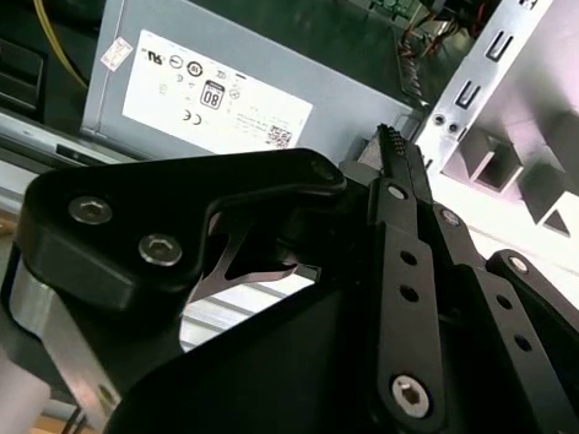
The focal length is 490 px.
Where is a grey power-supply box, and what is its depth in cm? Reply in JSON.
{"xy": [226, 55], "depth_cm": 20.5}
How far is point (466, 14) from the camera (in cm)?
19.4
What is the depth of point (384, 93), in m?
0.212
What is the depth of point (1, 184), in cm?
22.9
